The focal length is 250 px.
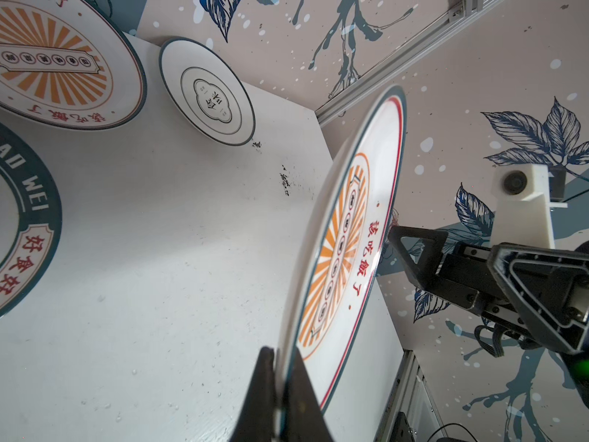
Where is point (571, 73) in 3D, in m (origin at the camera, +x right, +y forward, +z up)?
(0.538, 0.516, 0.269)

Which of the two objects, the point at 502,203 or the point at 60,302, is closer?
the point at 60,302

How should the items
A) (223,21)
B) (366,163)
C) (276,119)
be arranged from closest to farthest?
(366,163), (223,21), (276,119)

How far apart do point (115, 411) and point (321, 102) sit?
30.78 inches

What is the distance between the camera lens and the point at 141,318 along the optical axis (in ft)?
0.782

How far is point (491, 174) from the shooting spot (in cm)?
60.3

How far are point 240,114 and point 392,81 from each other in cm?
48.3

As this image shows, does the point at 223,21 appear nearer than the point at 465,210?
Yes

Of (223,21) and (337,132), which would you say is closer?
(223,21)

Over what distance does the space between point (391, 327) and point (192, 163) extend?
64.3 cm

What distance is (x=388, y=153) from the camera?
6.88 inches

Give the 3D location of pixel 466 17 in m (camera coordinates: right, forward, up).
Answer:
(0.392, 0.585, 0.435)

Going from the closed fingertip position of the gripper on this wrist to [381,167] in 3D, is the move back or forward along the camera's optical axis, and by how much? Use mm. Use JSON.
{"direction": "forward", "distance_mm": 86}

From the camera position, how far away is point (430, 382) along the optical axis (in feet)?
2.495

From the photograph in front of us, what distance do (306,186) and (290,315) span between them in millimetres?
516

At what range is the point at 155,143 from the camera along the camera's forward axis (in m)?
0.307

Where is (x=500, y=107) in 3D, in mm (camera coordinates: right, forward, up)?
(457, 580, 238)

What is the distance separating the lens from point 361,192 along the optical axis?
17.4 cm

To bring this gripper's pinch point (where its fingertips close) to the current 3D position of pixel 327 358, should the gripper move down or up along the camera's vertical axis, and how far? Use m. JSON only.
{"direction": "down", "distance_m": 0.039}

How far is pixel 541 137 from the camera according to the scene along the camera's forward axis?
1.803 feet

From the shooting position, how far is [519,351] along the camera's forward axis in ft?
2.059

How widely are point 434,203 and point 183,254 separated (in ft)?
2.083

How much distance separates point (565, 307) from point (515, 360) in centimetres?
61.9

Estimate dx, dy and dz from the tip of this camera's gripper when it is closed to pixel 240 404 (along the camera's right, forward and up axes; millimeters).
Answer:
(-57, 199, -153)

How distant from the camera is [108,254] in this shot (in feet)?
0.758

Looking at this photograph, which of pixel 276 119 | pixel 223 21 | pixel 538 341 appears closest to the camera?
pixel 538 341

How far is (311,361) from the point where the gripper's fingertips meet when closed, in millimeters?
65
